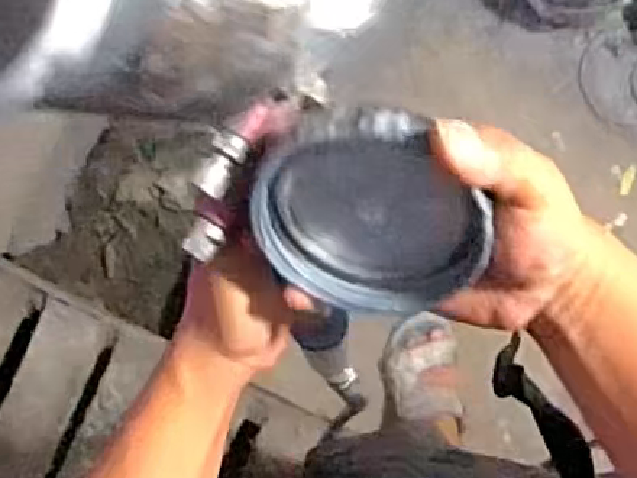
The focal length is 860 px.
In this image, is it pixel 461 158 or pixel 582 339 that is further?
pixel 582 339

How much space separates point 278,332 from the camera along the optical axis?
469 millimetres

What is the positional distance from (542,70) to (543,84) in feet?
0.076

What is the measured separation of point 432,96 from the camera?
1.410m

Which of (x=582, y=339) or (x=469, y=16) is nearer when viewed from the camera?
(x=582, y=339)

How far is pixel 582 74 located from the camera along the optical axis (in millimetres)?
1340

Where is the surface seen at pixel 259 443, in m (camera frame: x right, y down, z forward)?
(-0.097, 0.338, 1.420)

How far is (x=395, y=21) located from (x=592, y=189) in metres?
0.408

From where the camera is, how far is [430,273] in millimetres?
383

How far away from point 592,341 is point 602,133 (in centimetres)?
105.1

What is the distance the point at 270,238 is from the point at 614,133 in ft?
3.582

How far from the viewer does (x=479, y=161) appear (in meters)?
0.317

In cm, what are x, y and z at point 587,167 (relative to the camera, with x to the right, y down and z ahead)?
(42.5, -11.4, 137.9)

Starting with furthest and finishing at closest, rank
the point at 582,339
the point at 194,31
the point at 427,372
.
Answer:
the point at 427,372 → the point at 582,339 → the point at 194,31

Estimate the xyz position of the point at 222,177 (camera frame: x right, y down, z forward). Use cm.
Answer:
(-4.1, -2.6, 36.5)

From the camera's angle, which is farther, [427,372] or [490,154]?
[427,372]

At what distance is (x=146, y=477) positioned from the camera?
42.2 centimetres

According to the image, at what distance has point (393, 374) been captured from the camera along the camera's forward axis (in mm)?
1334

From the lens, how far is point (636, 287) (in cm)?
37.5

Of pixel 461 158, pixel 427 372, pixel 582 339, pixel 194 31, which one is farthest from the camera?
pixel 427 372

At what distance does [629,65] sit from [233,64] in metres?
1.182

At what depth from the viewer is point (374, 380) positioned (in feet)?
4.413

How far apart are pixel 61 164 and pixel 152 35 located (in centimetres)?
142.5
